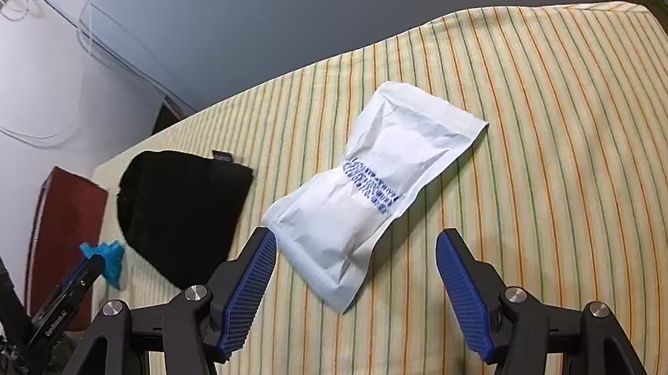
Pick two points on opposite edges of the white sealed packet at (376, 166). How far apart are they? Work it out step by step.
True size ≈ 12.4 cm
Endpoints: (298, 270), (431, 95)
Size in the image = √((431 - 298)² + (270 - 95)²) = 220 px
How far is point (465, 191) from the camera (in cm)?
14.3
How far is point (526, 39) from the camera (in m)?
0.161
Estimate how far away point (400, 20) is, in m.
0.481
